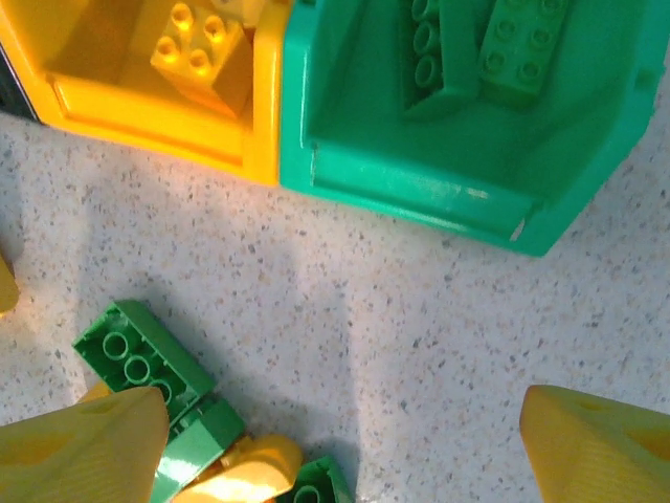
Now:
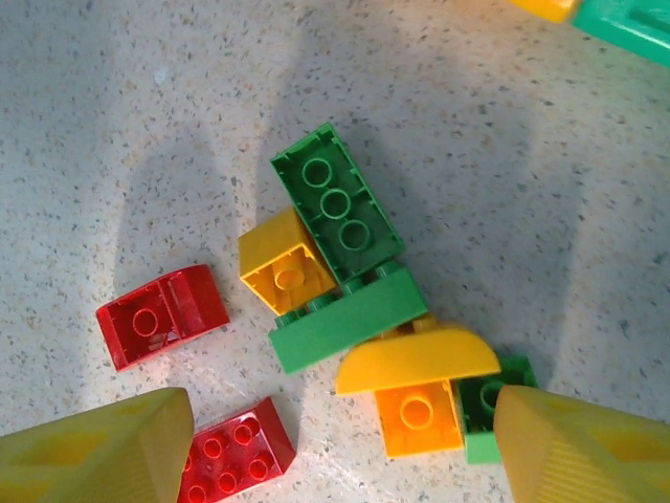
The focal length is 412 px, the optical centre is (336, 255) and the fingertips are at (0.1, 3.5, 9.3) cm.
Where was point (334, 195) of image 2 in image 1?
[134, 362]
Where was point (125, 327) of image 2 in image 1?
out of view
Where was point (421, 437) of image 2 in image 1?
out of view
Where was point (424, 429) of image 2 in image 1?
out of view
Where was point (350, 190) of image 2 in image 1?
[147, 353]
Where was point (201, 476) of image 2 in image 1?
out of view
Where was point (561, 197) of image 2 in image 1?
[331, 310]
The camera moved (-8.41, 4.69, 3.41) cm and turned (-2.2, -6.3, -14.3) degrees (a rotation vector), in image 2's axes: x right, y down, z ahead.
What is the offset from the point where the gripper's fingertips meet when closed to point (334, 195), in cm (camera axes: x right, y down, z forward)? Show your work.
Match in image 1: (134, 362)
Lens distortion: small
Corrected for the turn = (134, 362) rotated by (2.2, 6.3, 14.3) degrees = (171, 296)
Disparity in x = 171 - 334 = -163 px
Pixels from centre = 171 - 336 = -165 px
Depth = (focal length * move right - pixels from centre * move ahead) / disparity = (412 * (-8.41) - (-165) * 3.41) / (-163) = (-3464.92 - (-562.65)) / (-163) = -2902.27 / (-163) = 17.8 cm
Right of the camera = (x - centre x) * depth / focal length = (334 - 336) * 17.8 / 412 = -0.1 cm
Down from the camera = (y - centre y) * depth / focal length = (195 - 255) * 17.8 / 412 = -2.6 cm
From the fingertips = (right, down, depth) - fingertips = (-0.1, -2.6, 17.8) - (0.1, 3.5, 9.3) = (-0.2, -6.1, 8.5) cm
Would the fingertips close on that exact spot? no
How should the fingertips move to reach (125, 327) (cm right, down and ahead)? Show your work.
Match in image 1: out of view, so can't triangulate
Estimated depth: about 19.3 cm
Right of the camera = (x - centre x) * depth / focal length = (125 - 336) * 19.3 / 412 = -9.9 cm
Down from the camera = (y - centre y) * depth / focal length = (327 - 255) * 19.3 / 412 = 3.4 cm
From the fingertips = (right, down, depth) - fingertips = (-9.9, 3.4, 19.3) - (0.1, 3.5, 9.3) = (-10.0, -0.1, 10.0) cm
Would the fingertips close on that exact spot? no
